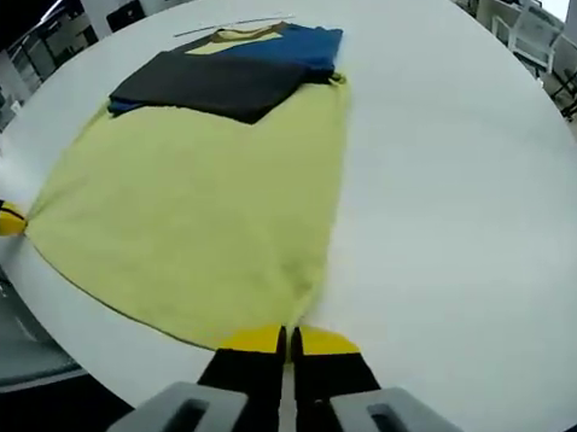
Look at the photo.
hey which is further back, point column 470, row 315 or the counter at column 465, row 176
The counter at column 465, row 176.

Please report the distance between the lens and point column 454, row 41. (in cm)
28.3 cm.

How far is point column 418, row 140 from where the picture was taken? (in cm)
17.4 cm.

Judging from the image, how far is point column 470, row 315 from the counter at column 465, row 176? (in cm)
9.9 cm.

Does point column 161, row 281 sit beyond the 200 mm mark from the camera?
No.

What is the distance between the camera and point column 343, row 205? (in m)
0.154 m.

